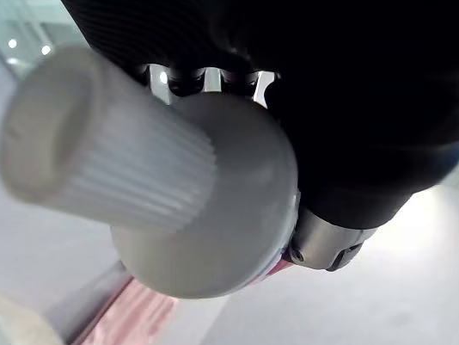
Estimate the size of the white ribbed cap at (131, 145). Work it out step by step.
Actual size ~ 4.9 cm
Edge pixels: (8, 111), (214, 168)
Size in pixels = sqrt((214 - 8)**2 + (168 - 111)**2) = 214 px
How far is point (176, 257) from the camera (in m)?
0.071
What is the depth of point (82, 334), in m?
0.685
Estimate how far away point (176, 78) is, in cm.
11.3
